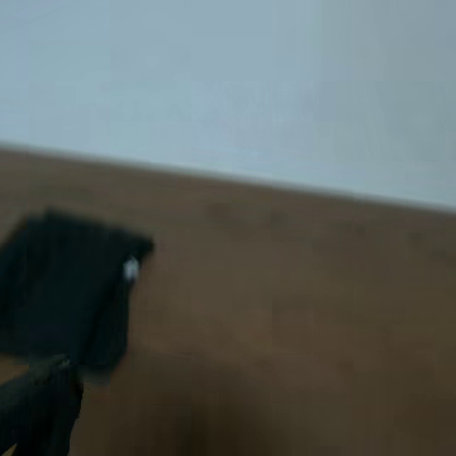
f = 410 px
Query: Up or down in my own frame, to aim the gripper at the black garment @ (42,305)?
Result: Down.
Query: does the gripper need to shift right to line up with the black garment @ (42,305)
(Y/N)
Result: N.
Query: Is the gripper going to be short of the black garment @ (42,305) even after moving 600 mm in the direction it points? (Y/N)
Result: N.
